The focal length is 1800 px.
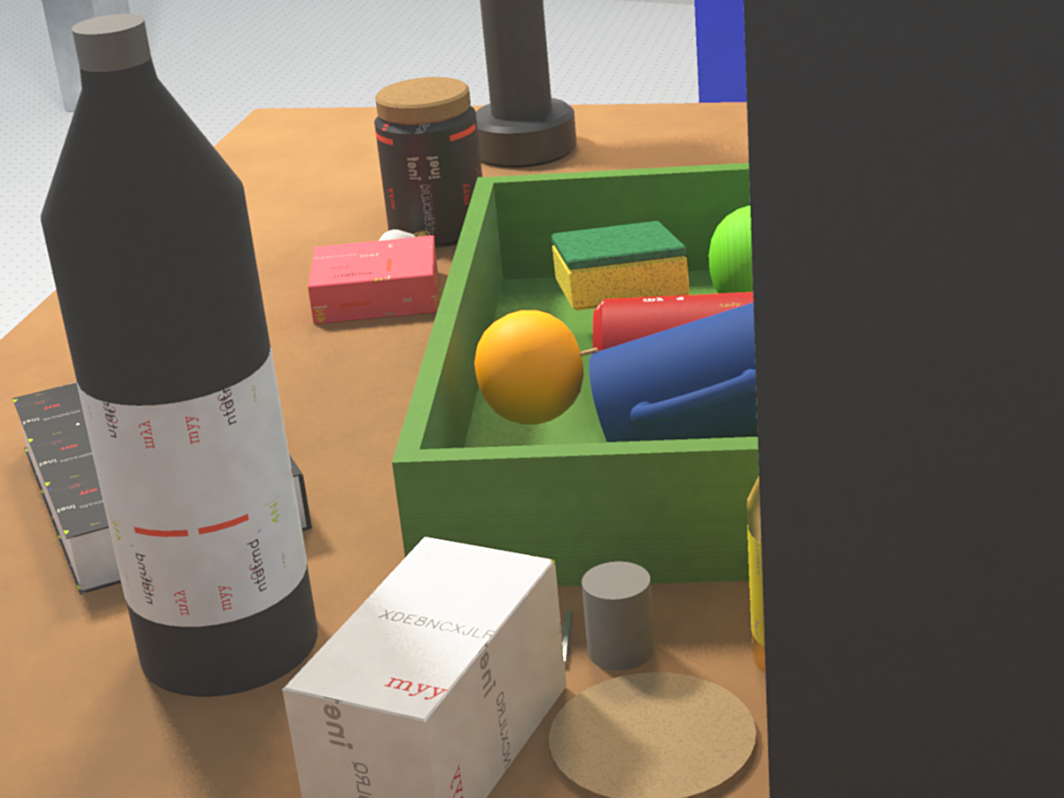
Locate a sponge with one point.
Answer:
[619, 263]

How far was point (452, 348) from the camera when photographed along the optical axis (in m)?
1.011

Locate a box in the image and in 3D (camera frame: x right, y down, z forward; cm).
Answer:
(373, 279), at (-10.7, -8.0, 120.9)

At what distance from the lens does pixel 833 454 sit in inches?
21.67

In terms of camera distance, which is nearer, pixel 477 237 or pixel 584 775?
pixel 584 775

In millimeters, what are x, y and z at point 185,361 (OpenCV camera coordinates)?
(-149, -16, 770)

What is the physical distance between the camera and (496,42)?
1.438 metres

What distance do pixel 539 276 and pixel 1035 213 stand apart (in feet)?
2.478

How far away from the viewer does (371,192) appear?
1.444 meters

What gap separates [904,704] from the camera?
0.591m

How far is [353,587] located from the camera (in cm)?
92.1

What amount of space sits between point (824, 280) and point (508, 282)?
734 millimetres

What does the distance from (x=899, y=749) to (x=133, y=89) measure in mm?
405

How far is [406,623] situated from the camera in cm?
76.2

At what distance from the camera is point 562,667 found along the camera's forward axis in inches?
32.35

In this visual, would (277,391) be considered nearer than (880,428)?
No

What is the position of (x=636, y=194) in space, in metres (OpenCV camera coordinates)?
(0.071, -0.139, 1.218)

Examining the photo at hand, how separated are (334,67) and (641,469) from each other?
3.342 meters

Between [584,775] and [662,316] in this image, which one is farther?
[662,316]
